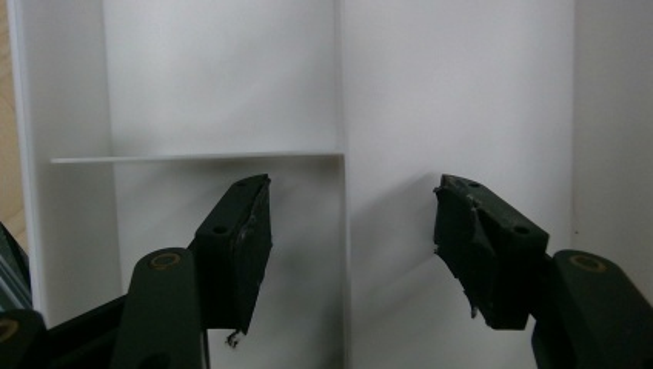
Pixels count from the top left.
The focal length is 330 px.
The camera depth at the tray near <462, 99> is 0.119 m.
The distance from the camera to the thin divider near <196, 159> is 0.117 m.
Measured from the camera, the point at <182, 206> is 0.120 m away.
The real-world distance between the point at <542, 226> and the point at <217, 315> is approximately 0.117 m.
Of the point at <217, 315> and the point at <350, 237>, the one in front from the camera's view is the point at <217, 315>.
